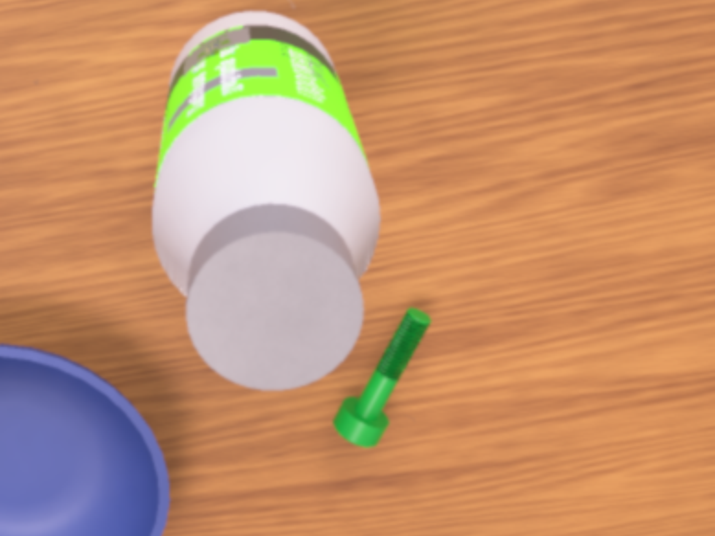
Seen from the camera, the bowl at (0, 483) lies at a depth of 35.5 cm.
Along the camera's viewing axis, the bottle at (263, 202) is 21.0 cm out.
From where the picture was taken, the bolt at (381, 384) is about 34.6 cm away.
